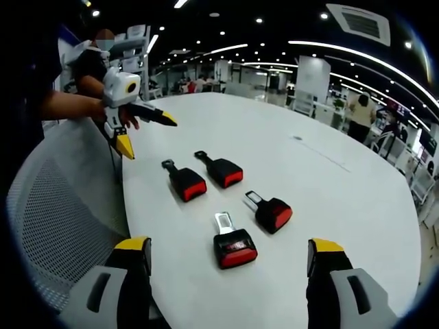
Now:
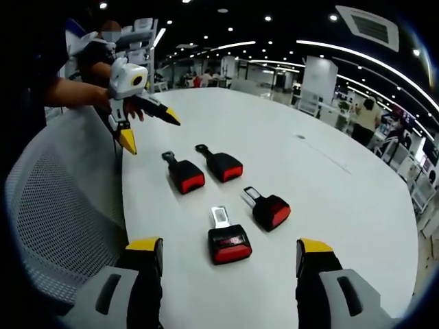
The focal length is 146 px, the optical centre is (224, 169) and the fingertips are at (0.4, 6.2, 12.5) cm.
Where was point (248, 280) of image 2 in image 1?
[254, 283]
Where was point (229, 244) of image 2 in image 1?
[235, 249]
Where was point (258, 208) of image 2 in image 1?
[261, 212]
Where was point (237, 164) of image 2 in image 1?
[237, 169]
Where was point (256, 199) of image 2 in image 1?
[258, 202]
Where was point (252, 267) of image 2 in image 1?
[258, 270]
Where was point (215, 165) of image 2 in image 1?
[215, 171]
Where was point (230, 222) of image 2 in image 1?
[234, 227]
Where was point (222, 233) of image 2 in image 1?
[227, 238]
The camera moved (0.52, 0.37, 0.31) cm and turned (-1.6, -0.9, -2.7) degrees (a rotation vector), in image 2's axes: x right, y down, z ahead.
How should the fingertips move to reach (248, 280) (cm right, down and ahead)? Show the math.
Same point in image 1: (254, 283)
Lens distortion: too large to triangulate
Depth ≈ 14.5 cm
Right of the camera ≈ 3.1 cm
Down from the camera ≈ 14.2 cm
From the fingertips = (right, down, depth) - fingertips = (3.1, 14.2, 14.5) - (0.4, 6.2, 12.5) = (2.7, 8.0, 2.0) cm
Between the fingers? no
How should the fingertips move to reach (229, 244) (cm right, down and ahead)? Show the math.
Same point in image 1: (235, 249)
Lens distortion: too large to triangulate
Depth ≈ 15.8 cm
Right of the camera ≈ 0.6 cm
Down from the camera ≈ 9.0 cm
From the fingertips = (right, down, depth) - fingertips = (0.6, 9.0, 15.8) - (0.4, 6.2, 12.5) = (0.2, 2.8, 3.3) cm
Between the fingers? no
